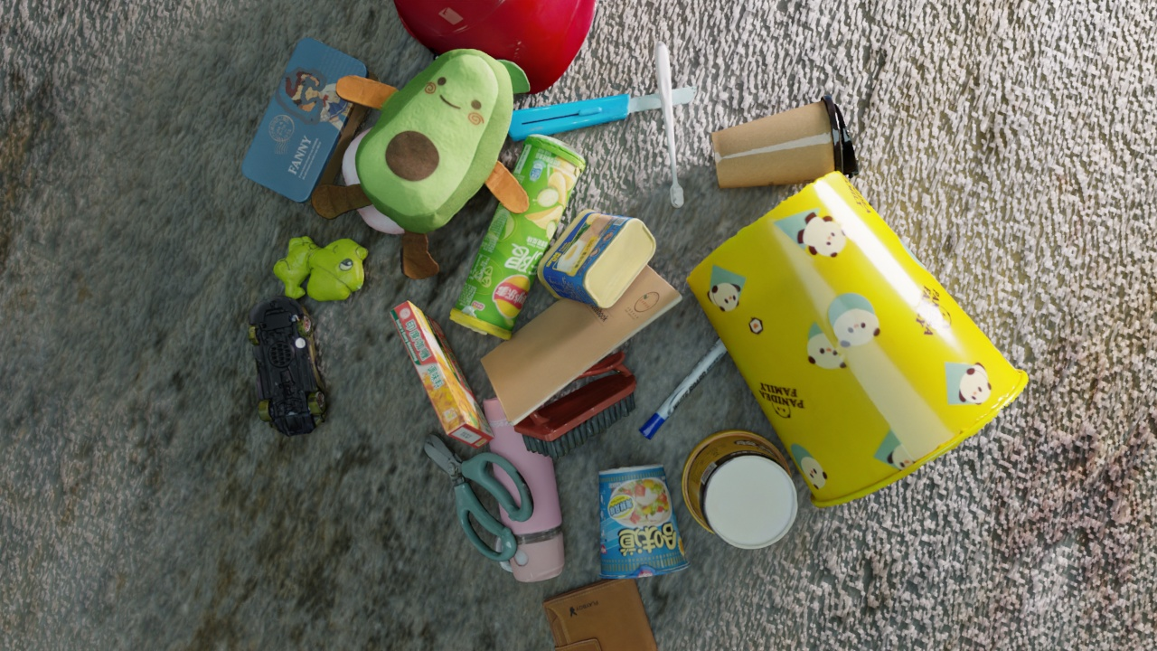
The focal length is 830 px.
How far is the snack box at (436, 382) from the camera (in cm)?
87.1
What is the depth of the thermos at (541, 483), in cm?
90.4
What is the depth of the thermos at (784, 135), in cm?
87.4
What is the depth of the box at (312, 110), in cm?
91.7
